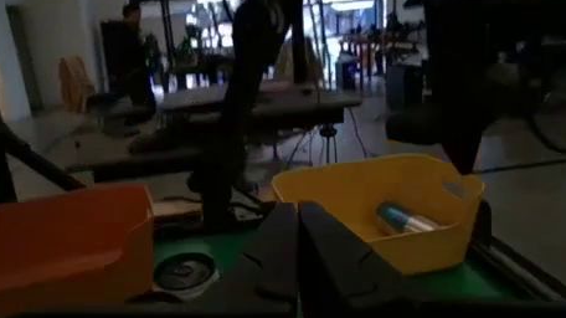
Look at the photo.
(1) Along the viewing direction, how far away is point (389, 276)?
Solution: 67 millimeters.
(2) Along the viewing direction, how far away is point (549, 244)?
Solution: 2189 millimeters.
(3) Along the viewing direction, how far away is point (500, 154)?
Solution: 3523 millimeters.
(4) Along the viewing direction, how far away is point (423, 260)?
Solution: 554 millimeters.
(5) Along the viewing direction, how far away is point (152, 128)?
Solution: 1265 millimeters.
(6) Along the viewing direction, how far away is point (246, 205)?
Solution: 768 millimeters.
